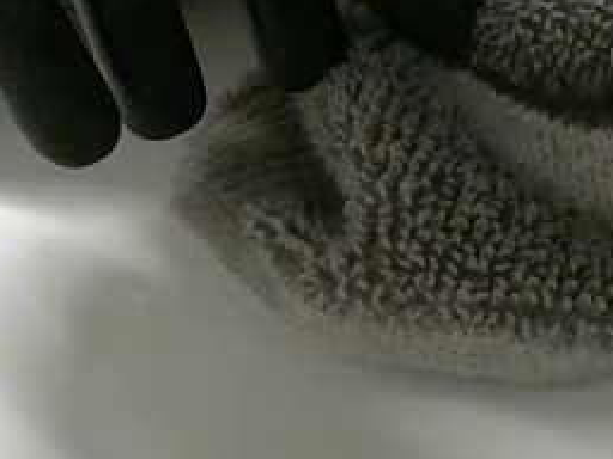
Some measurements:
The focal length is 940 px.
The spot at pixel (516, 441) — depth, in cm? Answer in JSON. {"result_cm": 12.2}
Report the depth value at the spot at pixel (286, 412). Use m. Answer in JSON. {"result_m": 0.139}
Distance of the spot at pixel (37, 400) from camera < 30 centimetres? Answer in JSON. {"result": true}
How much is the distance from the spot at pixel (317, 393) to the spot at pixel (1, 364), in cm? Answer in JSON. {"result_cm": 6.3}
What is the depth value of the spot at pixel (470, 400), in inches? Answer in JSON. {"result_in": 5.1}
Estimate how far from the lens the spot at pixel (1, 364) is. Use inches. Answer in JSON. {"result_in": 6.7}
